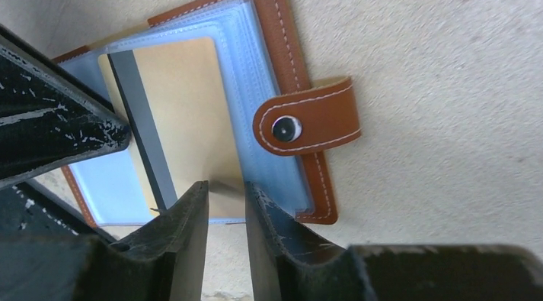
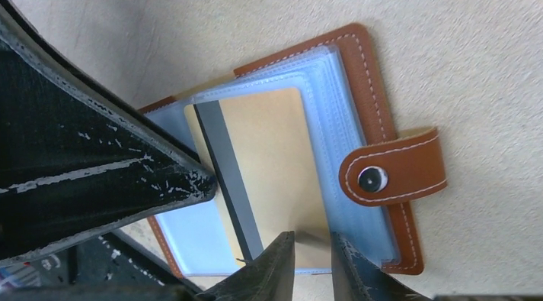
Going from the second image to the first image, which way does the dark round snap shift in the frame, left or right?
left
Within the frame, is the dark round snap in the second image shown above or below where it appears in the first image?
below
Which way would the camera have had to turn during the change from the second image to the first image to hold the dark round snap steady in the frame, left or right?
left
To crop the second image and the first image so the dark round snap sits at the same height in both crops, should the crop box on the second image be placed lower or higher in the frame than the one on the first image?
lower
